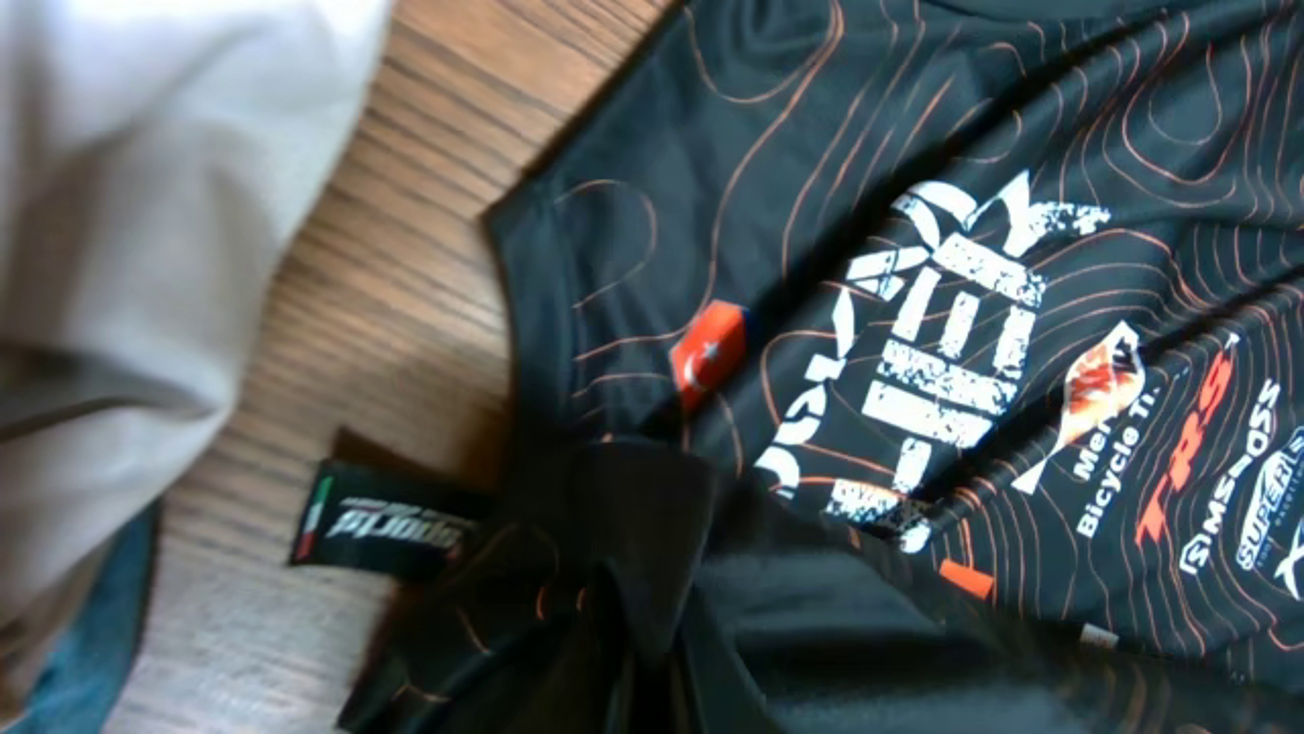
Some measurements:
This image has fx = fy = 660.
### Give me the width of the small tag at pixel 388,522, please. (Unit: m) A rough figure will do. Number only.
0.03

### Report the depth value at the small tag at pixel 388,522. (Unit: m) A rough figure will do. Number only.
0.18

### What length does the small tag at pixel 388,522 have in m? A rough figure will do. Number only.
0.04

